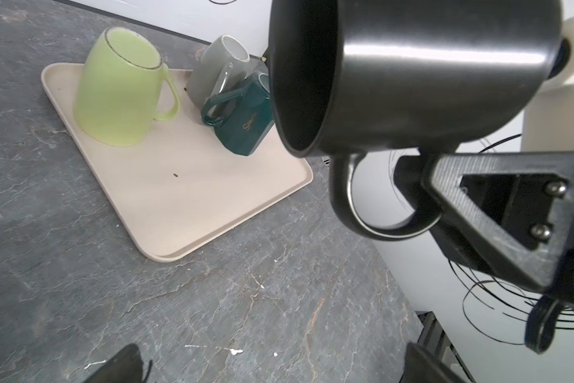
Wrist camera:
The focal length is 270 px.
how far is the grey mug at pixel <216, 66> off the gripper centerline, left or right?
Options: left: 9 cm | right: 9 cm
left: 9 cm
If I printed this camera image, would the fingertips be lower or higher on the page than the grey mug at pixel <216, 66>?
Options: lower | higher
lower
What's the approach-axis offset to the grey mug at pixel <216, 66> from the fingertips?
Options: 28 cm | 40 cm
40 cm
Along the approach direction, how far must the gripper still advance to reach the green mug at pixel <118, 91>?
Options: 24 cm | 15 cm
24 cm
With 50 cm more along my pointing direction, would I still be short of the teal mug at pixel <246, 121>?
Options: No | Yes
No
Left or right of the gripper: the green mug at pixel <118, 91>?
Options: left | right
left
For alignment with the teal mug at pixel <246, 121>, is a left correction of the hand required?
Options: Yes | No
Yes
